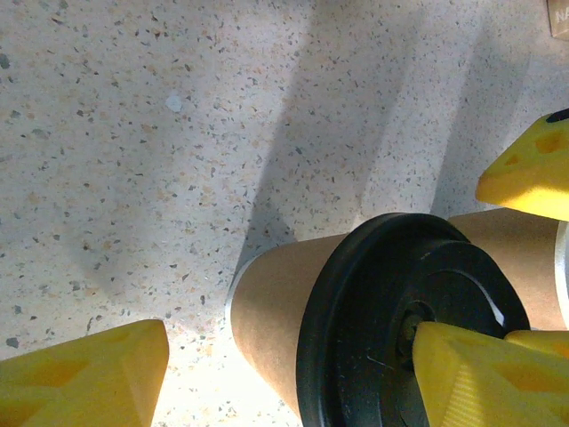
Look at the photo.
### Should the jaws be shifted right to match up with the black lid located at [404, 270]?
Yes.

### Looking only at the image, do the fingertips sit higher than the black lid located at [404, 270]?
No.

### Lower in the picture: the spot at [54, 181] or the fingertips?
The fingertips are lower in the picture.

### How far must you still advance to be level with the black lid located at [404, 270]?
Around 0.008 meters forward.

